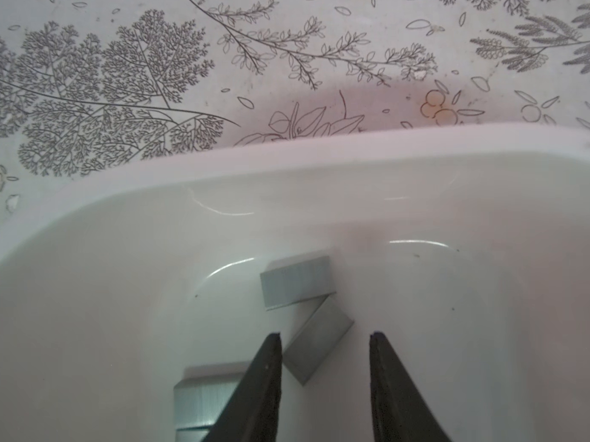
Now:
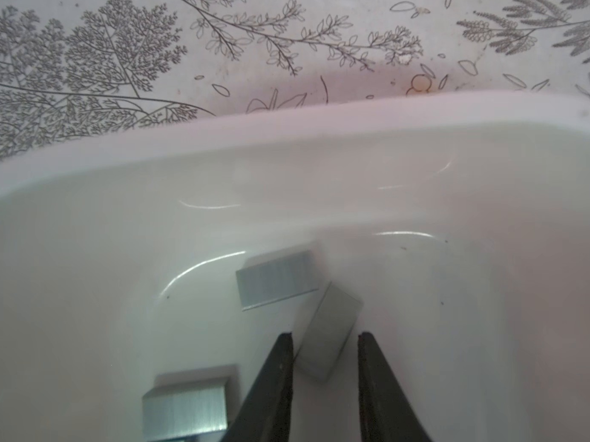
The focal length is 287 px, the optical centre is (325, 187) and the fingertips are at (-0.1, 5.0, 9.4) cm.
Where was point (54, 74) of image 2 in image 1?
[92, 86]
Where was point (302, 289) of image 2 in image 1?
[322, 292]
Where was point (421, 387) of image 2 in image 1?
[430, 385]
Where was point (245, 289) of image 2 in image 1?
[268, 291]
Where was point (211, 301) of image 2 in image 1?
[236, 301]
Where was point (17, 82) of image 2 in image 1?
[58, 92]
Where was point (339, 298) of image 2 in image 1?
[355, 300]
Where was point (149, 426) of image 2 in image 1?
[180, 414]
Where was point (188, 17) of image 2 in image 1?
[215, 33]
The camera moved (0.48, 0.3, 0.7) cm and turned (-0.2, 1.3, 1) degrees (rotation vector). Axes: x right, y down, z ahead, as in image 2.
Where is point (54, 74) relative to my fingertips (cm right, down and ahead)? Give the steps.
In image 1: (92, 86)
Lens distortion: small
With the camera's turn undone = (92, 86) rotated by (0.2, -1.3, -1) degrees = (79, 87)
Disparity in x = 79 - 54 = 25 px
Pixels from centre = 79 - 325 = -246 px
Depth = (focal length × move right - pixels from centre × move ahead) / disparity = (287 × 0.48 - (-246) × 0.7) / 25 = (137.76 - (-172.2)) / 25 = 309.96 / 25 = 12.4 cm
Right of the camera ≈ -11.7 cm
Down from the camera ≈ -4.6 cm
Offset = (right, down, depth) - fingertips = (-11.7, -4.6, 12.4) - (-0.1, 5.0, 9.4) = (-11.6, -9.6, 3.0) cm
If I closed now, would that point be between the fingertips? no
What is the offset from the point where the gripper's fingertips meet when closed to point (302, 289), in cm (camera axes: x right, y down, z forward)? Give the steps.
In image 1: (322, 292)
Lens distortion: small
With the camera's turn undone = (322, 292) rotated by (0.2, -1.3, -1) degrees = (317, 291)
Disparity in x = 317 - 302 = 15 px
Pixels from centre = 317 - 325 = -8 px
Depth = (focal length × move right - pixels from centre × move ahead) / disparity = (287 × 0.48 - (-8) × 0.7) / 15 = (137.76 - (-5.6)) / 15 = 143.36 / 15 = 9.6 cm
Right of the camera ≈ -0.8 cm
Down from the camera ≈ 3.2 cm
Offset = (right, down, depth) - fingertips = (-0.8, 3.2, 9.6) - (-0.1, 5.0, 9.4) = (-0.7, -1.8, 0.2) cm
If I closed now, would that point be between the fingertips? maybe
